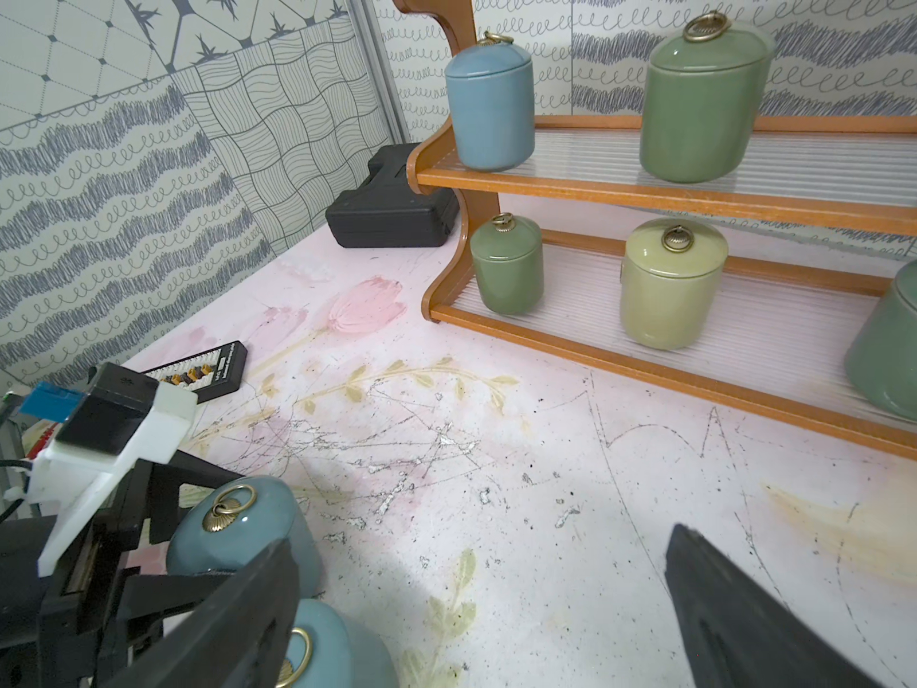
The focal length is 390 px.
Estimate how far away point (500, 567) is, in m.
0.283
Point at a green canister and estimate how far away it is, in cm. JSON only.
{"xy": [677, 251], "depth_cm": 31.1}
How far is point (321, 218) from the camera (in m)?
0.742
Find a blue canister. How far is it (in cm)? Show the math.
Location: (490, 79)
Edges: (449, 104), (533, 97)
Apparent span = sqrt((533 - 449)^2 + (104 - 97)^2) = 84 px
Actual span: about 7.2 cm
Depth = focal length * actual span / apparent span = 390 * 7.2 / 84 = 33.4 cm
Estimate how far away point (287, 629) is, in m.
0.093
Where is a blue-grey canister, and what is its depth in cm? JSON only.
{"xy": [337, 655], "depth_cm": 19.6}
